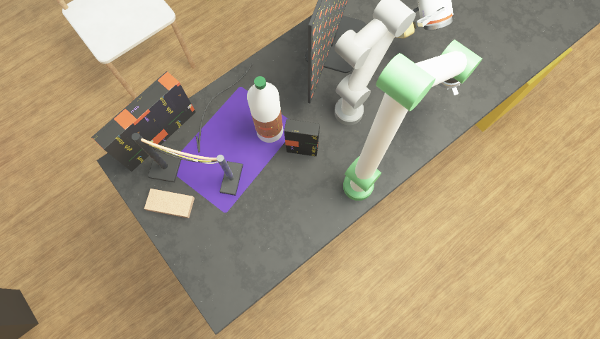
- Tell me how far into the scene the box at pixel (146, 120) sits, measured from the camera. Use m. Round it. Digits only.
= 1.2
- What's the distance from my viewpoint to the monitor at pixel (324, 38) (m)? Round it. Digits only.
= 1.2
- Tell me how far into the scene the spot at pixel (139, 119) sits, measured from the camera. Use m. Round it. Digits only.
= 1.2
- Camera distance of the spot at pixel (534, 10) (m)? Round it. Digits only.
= 1.5
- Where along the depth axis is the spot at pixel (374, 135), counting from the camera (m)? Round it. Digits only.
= 0.9
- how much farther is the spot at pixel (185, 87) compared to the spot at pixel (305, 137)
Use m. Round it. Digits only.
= 1.3
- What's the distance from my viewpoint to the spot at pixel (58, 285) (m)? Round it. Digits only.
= 2.2
